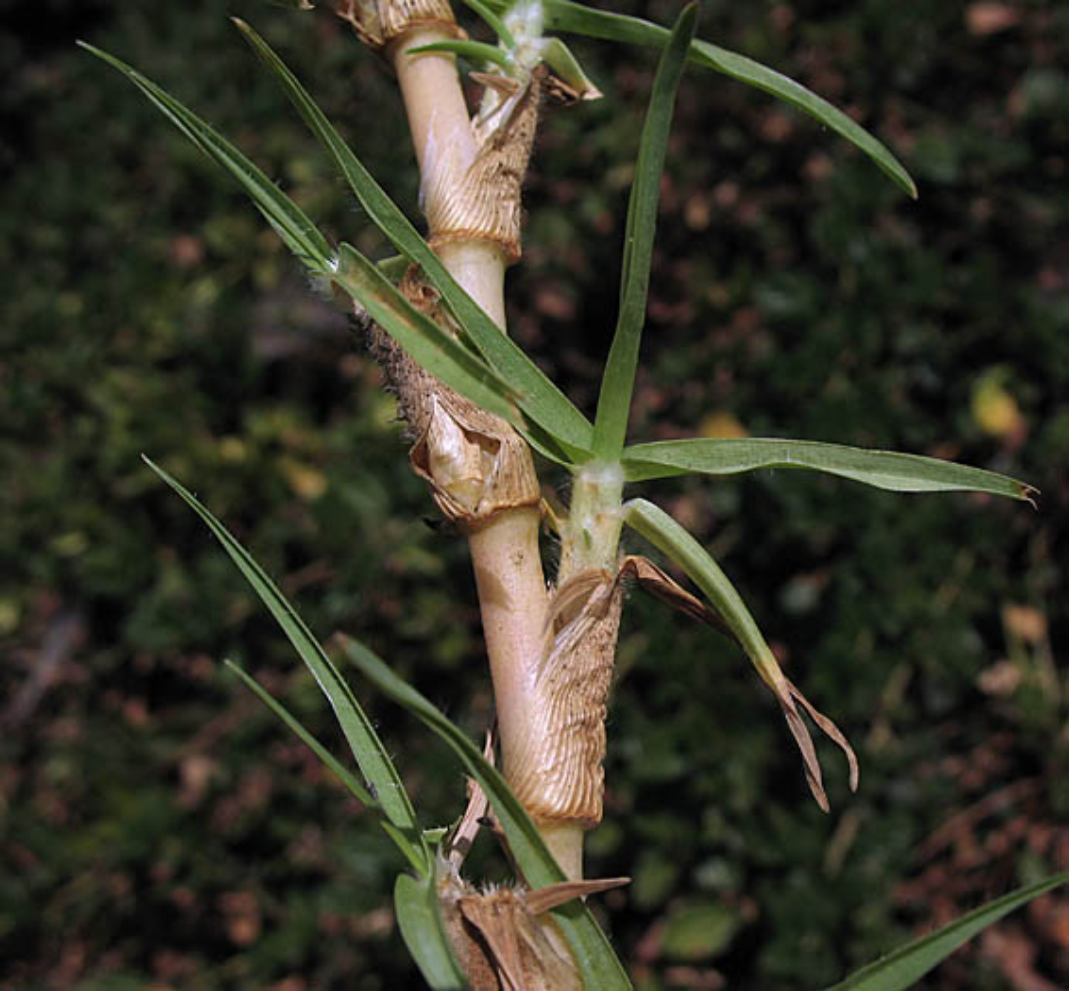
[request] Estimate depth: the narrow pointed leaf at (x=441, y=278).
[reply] It's 3.7 inches away.
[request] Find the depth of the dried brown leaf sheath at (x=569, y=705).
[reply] 3.8 inches or so.
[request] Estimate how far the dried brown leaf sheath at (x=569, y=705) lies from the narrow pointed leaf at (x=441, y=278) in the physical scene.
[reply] That's roughly 1.0 inches.
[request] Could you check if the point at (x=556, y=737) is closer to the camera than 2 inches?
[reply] No.
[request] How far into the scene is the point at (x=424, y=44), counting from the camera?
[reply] Roughly 4.1 inches from the viewpoint.
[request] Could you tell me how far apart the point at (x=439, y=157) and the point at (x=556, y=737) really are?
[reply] I get 1.4 inches.
